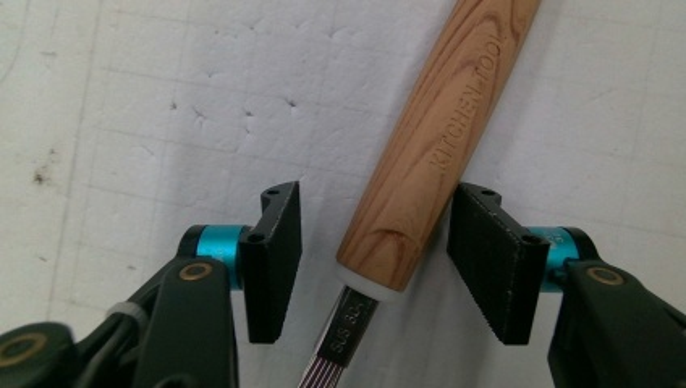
Measured from the camera, the surface at (x=461, y=50) is 0.090m away.
Measured from the camera, the handle at (x=437, y=138) is 0.089m away.
Measured from the camera, the surface at (x=131, y=314) is 0.062m away.
Measured from the camera, the surface at (x=120, y=233) is 0.116m away.
Measured from the camera, the surface at (x=516, y=175) is 0.107m away.
Measured from the camera, the surface at (x=426, y=207) is 0.089m away.
